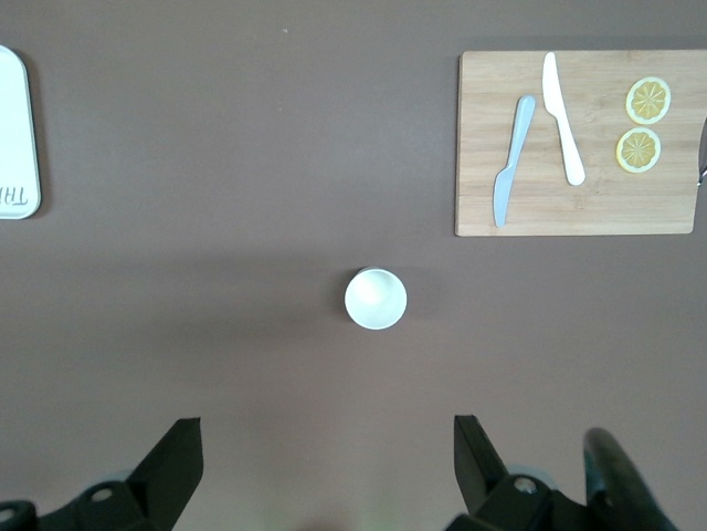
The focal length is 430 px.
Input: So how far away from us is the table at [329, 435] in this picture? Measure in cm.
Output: around 64.7 centimeters
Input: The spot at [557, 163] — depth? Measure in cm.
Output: around 57.4 centimeters
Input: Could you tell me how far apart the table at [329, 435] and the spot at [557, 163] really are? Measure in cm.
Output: around 50.9 centimeters
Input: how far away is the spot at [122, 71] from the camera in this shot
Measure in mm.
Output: around 558 millimeters
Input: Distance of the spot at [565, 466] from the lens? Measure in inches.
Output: around 26.1 inches
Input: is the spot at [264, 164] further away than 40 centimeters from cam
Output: yes
